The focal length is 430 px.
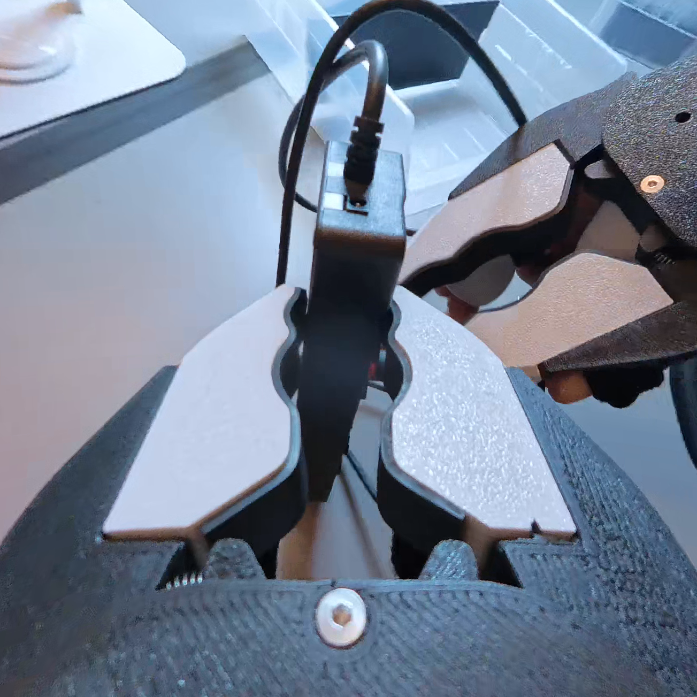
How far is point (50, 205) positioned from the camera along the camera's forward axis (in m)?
0.29

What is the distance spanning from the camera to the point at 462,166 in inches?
15.20

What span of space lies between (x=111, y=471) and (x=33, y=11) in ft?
1.60

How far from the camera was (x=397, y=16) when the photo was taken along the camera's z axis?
0.33 metres

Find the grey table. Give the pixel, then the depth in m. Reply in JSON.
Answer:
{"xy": [53, 309], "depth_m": 0.261}

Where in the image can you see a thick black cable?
[372,98]

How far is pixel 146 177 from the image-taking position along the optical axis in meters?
0.32

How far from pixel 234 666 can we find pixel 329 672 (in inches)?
0.40

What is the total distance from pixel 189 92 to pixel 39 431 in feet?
0.99

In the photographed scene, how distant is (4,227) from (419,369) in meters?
0.32

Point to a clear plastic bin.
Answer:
[525, 31]

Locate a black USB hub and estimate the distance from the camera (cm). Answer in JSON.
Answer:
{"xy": [355, 253], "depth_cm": 9.6}

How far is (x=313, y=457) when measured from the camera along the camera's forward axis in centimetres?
18.6

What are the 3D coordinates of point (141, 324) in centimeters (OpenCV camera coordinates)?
(-13.0, -1.6, 26.8)

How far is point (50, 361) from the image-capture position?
248mm

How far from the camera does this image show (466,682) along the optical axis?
4.7 centimetres

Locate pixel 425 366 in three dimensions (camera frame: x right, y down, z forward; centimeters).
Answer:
(1.7, 0.3, 9.5)

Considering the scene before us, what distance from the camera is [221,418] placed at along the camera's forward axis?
0.08 m
